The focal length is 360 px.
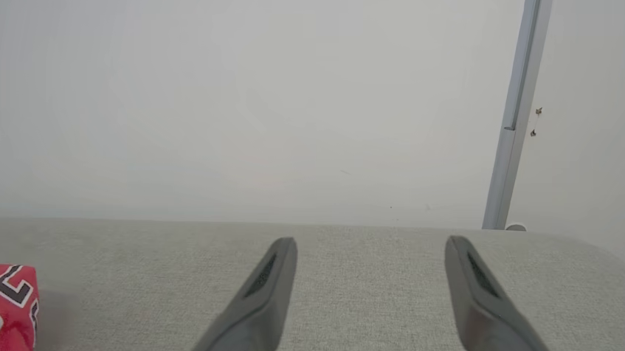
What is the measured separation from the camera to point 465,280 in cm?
8.2

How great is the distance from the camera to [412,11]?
507 millimetres

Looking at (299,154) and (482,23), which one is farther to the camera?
(299,154)

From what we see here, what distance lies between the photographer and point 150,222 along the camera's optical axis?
0.485 m

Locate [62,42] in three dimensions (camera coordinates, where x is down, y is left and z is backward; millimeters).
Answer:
(-189, 352, -563)

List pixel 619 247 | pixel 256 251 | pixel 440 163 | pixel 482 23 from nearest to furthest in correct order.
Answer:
pixel 256 251, pixel 482 23, pixel 440 163, pixel 619 247

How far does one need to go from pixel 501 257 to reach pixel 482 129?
9.80 inches

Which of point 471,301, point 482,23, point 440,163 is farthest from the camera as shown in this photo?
point 440,163

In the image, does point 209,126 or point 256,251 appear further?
point 209,126

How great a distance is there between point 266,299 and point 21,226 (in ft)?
1.739

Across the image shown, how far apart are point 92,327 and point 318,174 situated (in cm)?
37.4

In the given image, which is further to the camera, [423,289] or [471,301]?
[423,289]

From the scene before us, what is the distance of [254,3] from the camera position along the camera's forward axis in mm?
523

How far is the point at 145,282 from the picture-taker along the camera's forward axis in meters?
0.357

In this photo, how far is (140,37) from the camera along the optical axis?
55.2 centimetres

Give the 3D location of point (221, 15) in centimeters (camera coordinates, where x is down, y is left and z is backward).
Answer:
(-22.3, 12.4, -53.2)

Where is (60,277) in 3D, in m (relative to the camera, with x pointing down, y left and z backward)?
(0.097, 0.237, -0.372)

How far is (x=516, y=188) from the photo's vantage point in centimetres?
65.6

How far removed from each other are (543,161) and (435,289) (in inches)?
17.93

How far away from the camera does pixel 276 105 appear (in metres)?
0.573

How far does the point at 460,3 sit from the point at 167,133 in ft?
1.569

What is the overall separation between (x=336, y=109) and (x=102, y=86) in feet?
1.138

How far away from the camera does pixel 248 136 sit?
59.4cm
